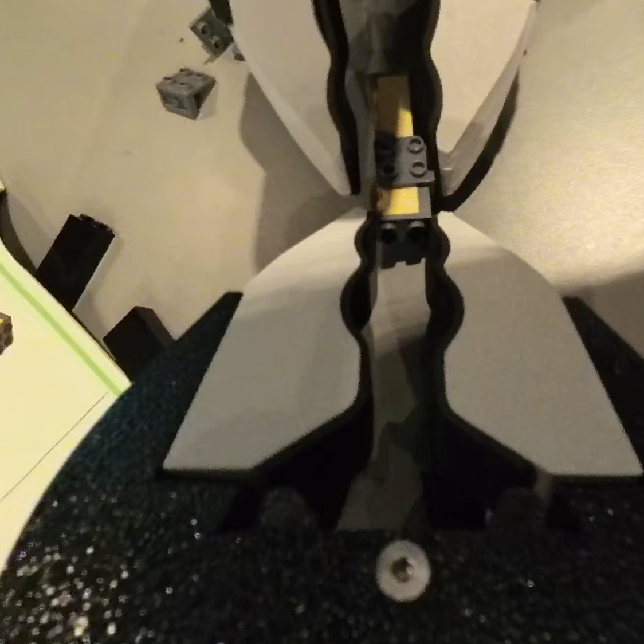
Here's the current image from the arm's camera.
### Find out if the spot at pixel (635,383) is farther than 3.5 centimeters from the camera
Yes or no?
yes

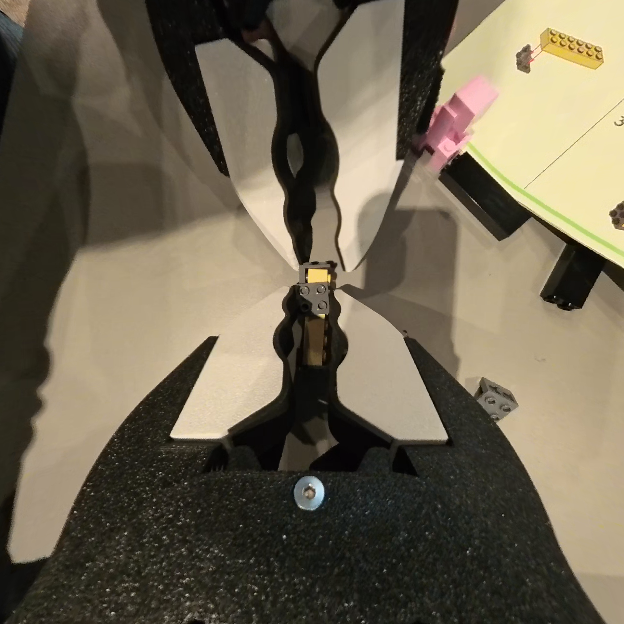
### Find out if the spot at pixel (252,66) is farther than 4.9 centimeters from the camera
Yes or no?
yes

